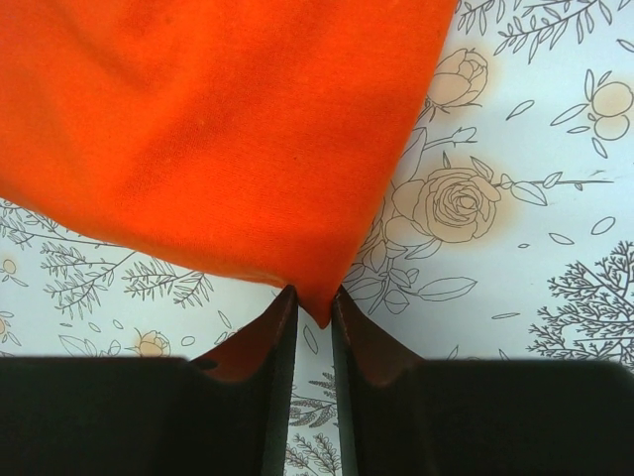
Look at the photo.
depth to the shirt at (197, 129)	13 centimeters.
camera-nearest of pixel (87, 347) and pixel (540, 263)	Pixel (540, 263).
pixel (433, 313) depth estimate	14 centimeters.
